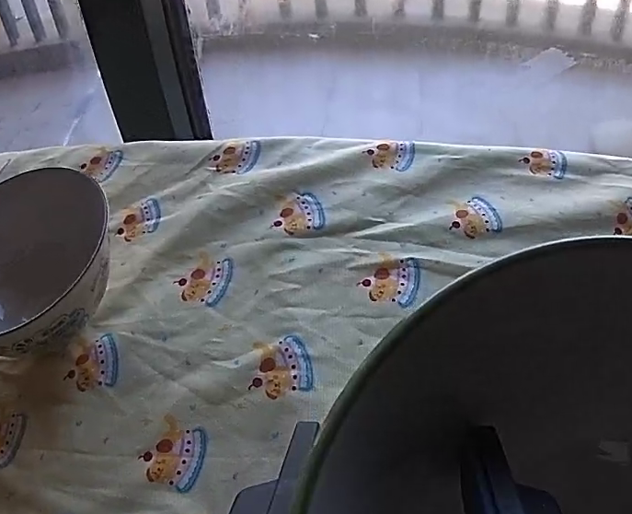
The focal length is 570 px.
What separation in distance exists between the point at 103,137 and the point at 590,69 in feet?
4.980

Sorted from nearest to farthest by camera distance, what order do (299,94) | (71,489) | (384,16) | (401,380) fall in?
(401,380) < (71,489) < (384,16) < (299,94)

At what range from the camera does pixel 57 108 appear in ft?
6.102

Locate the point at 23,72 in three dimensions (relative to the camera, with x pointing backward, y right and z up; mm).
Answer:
(-2082, -1253, 782)

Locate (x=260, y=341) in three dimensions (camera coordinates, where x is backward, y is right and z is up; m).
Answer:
(-0.322, -0.032, -0.048)

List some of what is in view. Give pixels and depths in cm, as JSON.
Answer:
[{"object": "large green-rimmed bowl", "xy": [580, 451], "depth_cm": 10.9}, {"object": "yellow cloth", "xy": [386, 239], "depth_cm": 36.6}, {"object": "smaller patterned white bowl", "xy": [18, 258], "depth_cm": 33.3}]

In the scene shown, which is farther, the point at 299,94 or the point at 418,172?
the point at 299,94

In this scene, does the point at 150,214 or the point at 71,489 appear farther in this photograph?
the point at 150,214

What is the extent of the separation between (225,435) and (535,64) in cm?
49.2

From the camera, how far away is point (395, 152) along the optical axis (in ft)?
1.366

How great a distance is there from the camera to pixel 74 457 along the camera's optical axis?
283mm

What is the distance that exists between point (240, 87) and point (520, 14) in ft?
1.059

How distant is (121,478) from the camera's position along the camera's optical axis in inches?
10.80

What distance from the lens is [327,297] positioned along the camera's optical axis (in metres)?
0.339

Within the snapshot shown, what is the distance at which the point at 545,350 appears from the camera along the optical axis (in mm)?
104

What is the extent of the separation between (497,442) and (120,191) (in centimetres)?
37.6

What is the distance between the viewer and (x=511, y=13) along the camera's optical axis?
51.9cm

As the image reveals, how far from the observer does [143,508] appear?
26.2cm
